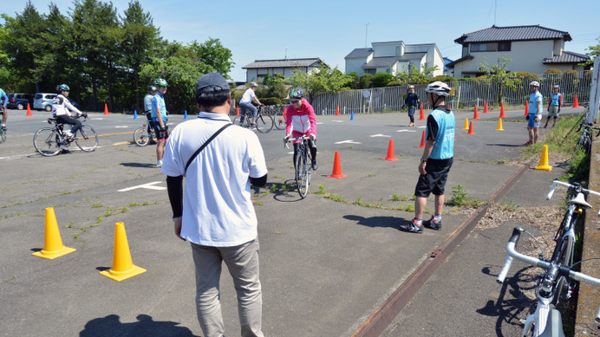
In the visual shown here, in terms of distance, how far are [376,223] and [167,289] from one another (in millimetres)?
3237

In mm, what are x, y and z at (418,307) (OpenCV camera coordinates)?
(1117, 1317, 3947)

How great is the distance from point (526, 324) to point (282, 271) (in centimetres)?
264

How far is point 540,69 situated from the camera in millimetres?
47281

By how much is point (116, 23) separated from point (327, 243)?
48.2m

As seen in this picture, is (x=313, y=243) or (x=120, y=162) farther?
(x=120, y=162)

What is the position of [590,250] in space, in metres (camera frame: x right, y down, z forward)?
(2.73, 0.77, 3.92)

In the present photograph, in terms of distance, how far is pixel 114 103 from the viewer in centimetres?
4722

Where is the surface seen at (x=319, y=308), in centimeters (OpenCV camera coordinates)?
(17, 126, 374)

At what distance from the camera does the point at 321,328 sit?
343 cm

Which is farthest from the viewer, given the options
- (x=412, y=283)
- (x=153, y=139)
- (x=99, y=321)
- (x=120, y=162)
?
(x=153, y=139)

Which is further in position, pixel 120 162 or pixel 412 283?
pixel 120 162

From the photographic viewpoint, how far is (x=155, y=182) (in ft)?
29.7

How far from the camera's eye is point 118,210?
6875mm

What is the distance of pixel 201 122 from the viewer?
2.74m

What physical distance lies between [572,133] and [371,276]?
1304cm

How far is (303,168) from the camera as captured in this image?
7.75m

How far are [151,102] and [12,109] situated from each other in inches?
1505

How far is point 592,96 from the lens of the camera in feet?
37.2

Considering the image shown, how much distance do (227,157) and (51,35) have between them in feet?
167

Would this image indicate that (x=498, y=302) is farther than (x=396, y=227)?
No

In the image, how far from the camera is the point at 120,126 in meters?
20.1

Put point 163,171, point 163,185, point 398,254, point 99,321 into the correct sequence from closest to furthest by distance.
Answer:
1. point 163,171
2. point 99,321
3. point 398,254
4. point 163,185
